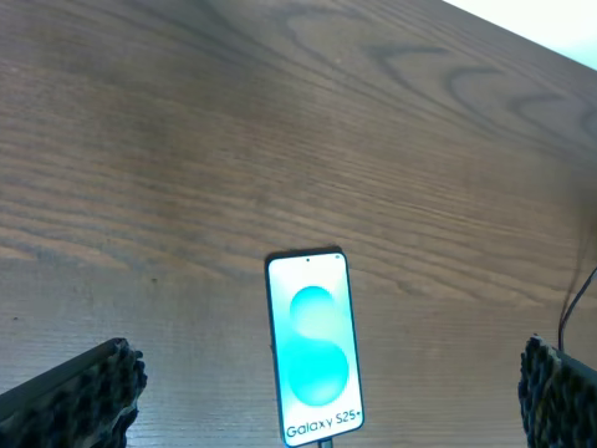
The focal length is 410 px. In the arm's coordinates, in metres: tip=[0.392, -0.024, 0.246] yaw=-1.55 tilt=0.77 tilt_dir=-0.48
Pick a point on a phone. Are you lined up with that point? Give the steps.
Phone: pixel (311, 312)
Spot straight below the gripper: (198, 323)
Gap right in the image ~ 0.092 m
Gap up in the image ~ 0.008 m
Image right, in the arm's axes = (cos(yaw), sin(yaw)) = (cos(-1.55), sin(-1.55)) = (0.021, -1.000)
Image up, in the arm's axes = (-sin(yaw), cos(yaw)) = (1.000, 0.021)
Move = gap right * image right + gap up * image up = 0.092 * (0.021, -1.000) + 0.008 * (1.000, 0.021) = (0.010, -0.092) m
Goal = tip + move = (0.392, -0.024) + (0.010, -0.092) = (0.402, -0.116) m
Length of the move = sqrt(0.010**2 + (-0.092)**2) = 0.093 m
Lined up (within 0.02 m)? 0.093 >= 0.02, so no
